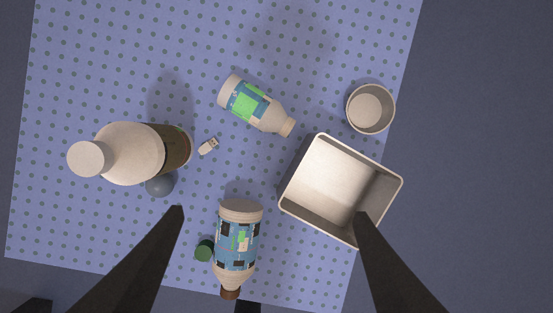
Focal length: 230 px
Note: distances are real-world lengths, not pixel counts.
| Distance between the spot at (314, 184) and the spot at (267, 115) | 0.138 m |
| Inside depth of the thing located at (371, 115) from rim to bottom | 0.021 m |
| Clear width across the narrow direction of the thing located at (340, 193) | 0.109 m |
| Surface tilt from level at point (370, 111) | 0 deg |
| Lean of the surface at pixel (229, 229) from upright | 72 deg |
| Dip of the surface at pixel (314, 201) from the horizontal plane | 0 deg |
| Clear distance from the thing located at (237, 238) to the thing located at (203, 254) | 0.006 m |
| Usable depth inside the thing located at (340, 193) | 0.072 m |
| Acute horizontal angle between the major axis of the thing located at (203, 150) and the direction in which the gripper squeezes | 39 deg |
